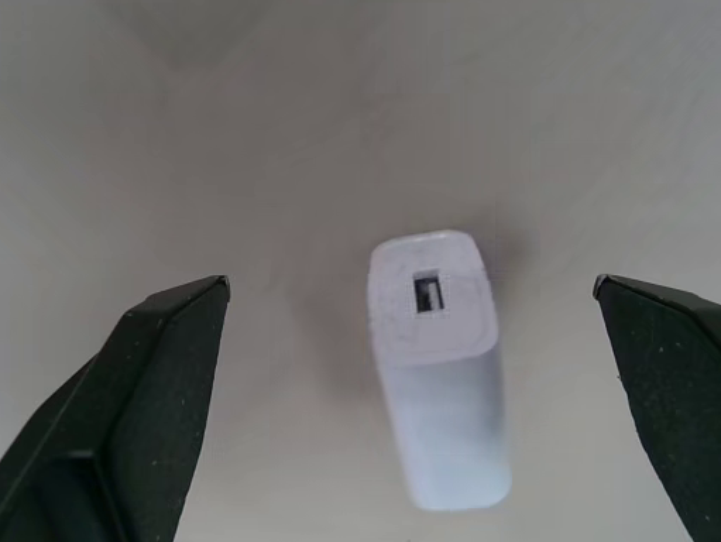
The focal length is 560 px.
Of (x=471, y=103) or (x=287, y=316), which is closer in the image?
(x=471, y=103)

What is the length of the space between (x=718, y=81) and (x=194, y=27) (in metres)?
0.093

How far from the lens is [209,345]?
0.094 metres

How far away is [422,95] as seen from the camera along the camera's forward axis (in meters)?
0.100

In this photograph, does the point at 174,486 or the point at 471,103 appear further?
the point at 471,103

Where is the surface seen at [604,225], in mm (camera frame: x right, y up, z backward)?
(51, 10, -116)

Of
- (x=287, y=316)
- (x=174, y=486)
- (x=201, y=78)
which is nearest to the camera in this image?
(x=174, y=486)

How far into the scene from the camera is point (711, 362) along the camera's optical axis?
7.1cm

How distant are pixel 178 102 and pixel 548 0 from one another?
67 millimetres

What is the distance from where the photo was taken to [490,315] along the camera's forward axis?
0.316 feet

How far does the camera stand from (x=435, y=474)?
116 millimetres

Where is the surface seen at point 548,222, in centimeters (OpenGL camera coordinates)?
(3.9, 1.0, -11.6)

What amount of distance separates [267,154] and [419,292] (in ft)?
0.129

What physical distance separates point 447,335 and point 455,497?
4.5cm

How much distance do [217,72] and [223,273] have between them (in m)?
0.044

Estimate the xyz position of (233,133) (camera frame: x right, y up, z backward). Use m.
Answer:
(-0.024, 0.026, -0.104)

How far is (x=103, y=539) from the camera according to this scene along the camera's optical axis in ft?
0.207

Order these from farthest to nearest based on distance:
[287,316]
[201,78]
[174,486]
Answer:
1. [287,316]
2. [201,78]
3. [174,486]

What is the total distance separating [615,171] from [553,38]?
1.21 inches

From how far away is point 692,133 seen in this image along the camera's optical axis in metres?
0.104

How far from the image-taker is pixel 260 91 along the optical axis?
0.099m

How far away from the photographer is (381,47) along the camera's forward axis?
0.095 metres

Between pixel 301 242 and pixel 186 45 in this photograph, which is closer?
pixel 186 45
